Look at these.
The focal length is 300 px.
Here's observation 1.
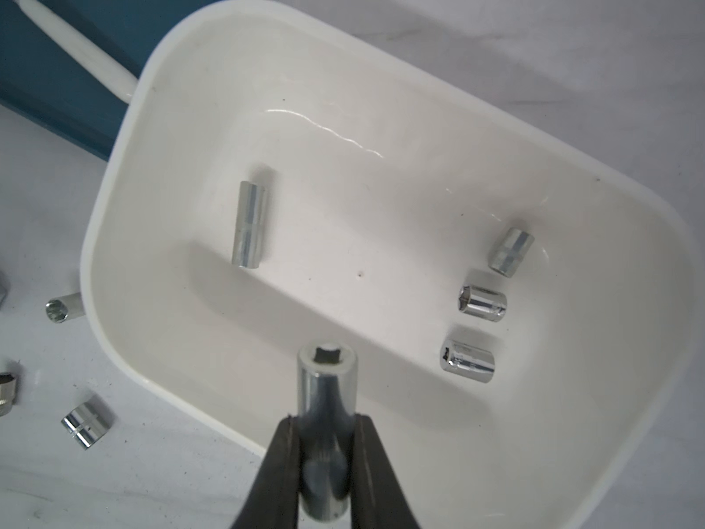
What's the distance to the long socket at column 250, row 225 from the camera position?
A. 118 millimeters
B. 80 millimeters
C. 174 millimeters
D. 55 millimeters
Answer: C
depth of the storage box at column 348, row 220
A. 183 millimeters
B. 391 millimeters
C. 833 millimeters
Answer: A
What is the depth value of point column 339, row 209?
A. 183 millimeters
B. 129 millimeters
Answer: A
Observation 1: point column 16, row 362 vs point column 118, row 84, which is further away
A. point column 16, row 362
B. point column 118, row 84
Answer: A
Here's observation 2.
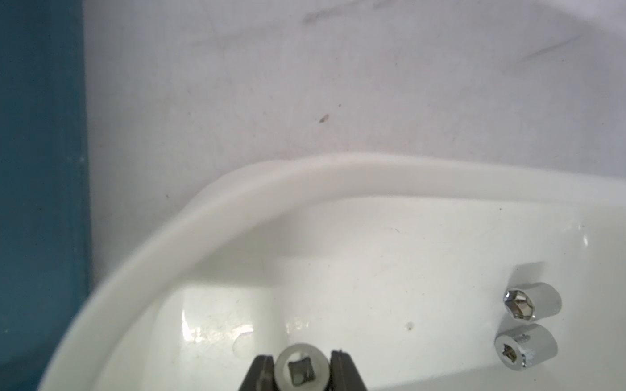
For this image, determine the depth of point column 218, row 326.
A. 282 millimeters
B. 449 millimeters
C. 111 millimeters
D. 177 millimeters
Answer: C
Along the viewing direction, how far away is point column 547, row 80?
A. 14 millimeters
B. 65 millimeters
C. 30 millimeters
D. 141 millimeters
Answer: D
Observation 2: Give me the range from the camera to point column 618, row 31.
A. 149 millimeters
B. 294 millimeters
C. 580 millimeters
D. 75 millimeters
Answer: A
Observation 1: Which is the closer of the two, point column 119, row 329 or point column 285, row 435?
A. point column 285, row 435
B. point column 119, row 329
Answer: A
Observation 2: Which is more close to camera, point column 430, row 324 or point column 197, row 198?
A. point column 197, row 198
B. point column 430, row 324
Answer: A
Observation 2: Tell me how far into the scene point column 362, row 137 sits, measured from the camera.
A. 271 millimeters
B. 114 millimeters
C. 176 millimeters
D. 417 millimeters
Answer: B
